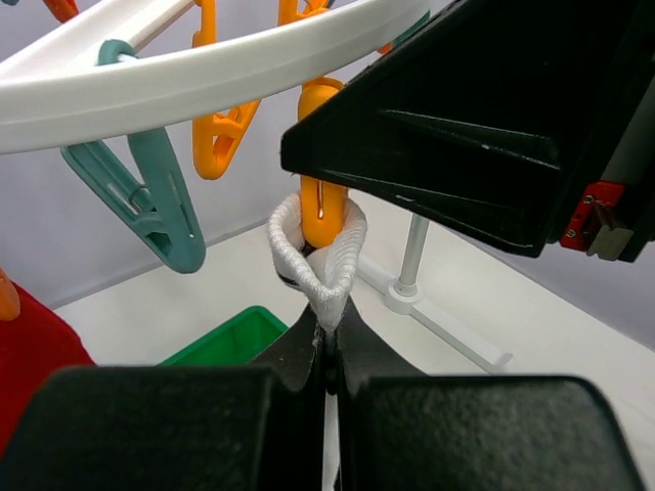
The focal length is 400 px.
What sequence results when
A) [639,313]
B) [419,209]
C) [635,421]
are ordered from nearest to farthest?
[419,209]
[635,421]
[639,313]

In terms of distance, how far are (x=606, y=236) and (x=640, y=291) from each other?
68.5 centimetres

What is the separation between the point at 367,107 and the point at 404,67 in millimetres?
14

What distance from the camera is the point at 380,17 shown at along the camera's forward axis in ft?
0.382

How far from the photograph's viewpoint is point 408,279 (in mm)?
597

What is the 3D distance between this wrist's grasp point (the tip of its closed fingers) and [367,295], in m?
0.500

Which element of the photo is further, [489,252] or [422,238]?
[489,252]

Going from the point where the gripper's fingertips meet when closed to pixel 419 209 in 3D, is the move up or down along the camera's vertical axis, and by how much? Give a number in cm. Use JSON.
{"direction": "up", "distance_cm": 2.9}

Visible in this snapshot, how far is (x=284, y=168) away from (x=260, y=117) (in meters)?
0.603

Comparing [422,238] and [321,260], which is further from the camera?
[422,238]

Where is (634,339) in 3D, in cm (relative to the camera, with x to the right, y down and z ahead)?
(49.7, 15.3, 65.5)

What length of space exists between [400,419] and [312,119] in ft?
0.315

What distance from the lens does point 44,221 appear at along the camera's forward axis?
0.547 metres

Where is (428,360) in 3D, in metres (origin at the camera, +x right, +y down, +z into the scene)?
(0.131, 0.157, 0.551)

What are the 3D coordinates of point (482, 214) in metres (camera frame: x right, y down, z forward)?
(0.039, -0.009, 0.106)

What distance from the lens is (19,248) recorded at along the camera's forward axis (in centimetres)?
54.3

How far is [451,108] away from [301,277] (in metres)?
0.059

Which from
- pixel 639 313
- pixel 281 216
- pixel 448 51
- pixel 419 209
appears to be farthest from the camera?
pixel 639 313

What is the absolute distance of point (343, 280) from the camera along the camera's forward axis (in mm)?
113

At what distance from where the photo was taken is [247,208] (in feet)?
2.512

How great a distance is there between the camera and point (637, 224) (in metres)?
0.089

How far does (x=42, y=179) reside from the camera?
52.1cm

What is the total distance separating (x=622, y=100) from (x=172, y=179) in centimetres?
11.6

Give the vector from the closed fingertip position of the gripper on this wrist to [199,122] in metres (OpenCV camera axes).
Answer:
(-0.052, -0.068, 0.010)

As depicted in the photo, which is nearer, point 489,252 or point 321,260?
point 321,260

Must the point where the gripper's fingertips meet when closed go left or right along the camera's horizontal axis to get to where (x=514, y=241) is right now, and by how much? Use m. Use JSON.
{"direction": "right", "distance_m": 0.047}

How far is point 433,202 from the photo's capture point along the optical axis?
0.110 meters
